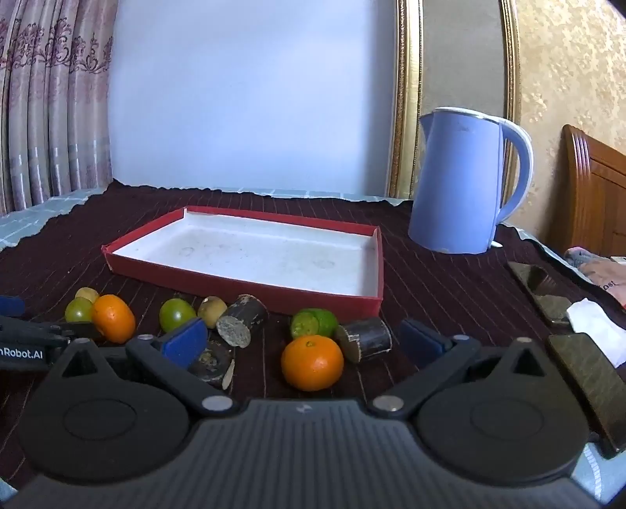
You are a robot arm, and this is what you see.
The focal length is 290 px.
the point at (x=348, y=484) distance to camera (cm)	3.5
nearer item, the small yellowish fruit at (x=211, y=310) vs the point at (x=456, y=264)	small yellowish fruit at (x=211, y=310)
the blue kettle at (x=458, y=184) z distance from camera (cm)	38.8
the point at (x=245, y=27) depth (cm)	80.8
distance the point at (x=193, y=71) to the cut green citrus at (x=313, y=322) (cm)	108.8
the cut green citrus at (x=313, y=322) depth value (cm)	21.8
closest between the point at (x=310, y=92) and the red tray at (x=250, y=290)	red tray at (x=250, y=290)
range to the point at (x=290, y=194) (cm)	73.4
